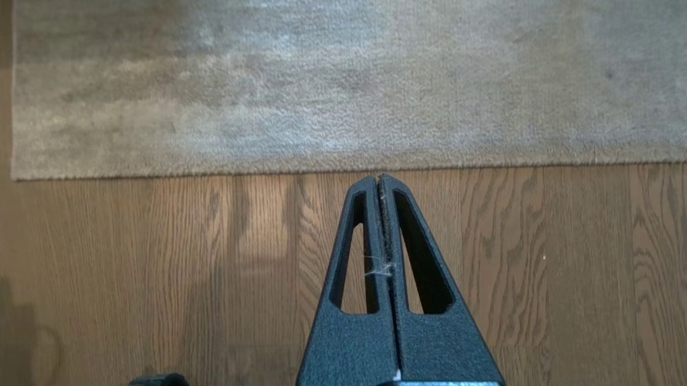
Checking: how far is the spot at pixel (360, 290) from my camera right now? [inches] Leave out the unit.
23.4

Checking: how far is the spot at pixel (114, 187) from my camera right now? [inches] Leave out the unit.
25.5

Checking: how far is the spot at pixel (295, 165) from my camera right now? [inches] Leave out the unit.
24.5

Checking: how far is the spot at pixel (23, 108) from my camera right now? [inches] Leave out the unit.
26.1

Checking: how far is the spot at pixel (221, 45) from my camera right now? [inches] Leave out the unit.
25.4

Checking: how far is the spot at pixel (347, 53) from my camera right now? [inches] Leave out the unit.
24.7

